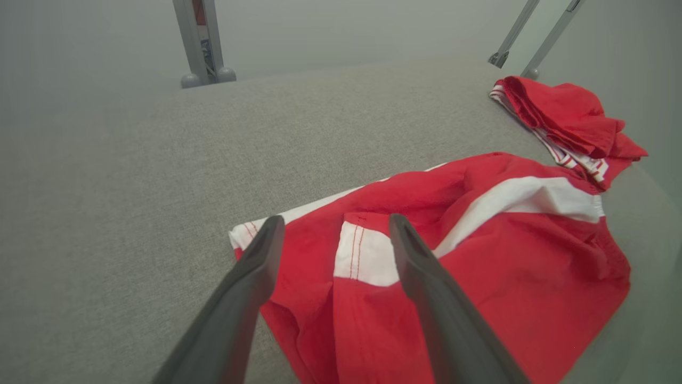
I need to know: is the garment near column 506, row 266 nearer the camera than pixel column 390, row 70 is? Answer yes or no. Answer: Yes
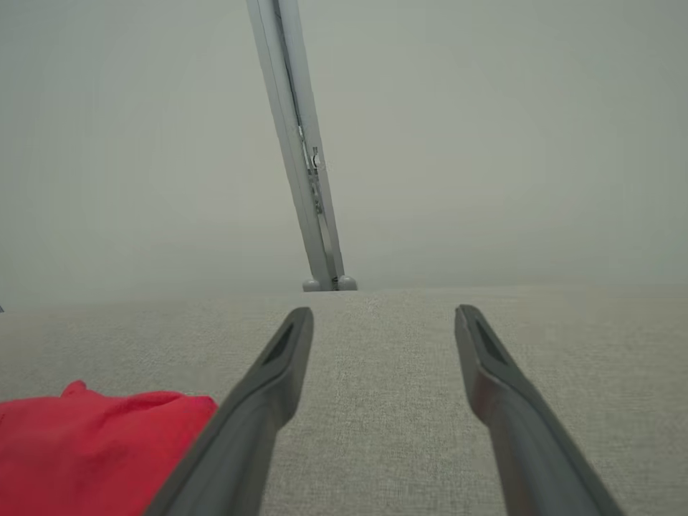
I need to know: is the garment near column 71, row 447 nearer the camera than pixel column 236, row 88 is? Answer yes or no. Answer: Yes
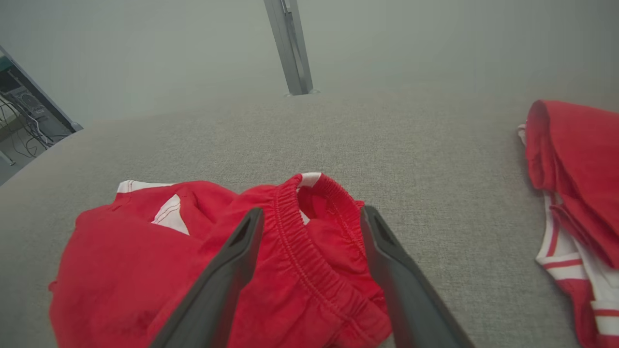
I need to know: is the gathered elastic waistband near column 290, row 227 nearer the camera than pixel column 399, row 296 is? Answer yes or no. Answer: No
